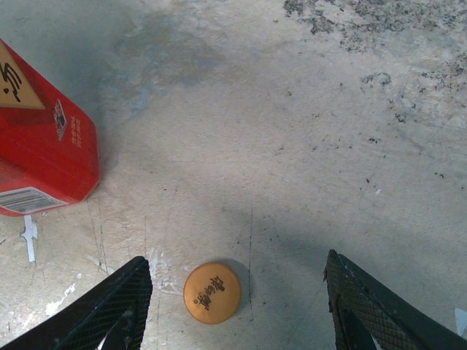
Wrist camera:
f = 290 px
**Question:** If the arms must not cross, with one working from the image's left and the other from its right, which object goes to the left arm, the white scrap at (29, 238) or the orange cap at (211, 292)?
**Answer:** the white scrap

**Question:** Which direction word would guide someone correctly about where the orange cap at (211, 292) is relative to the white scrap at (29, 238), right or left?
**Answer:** right

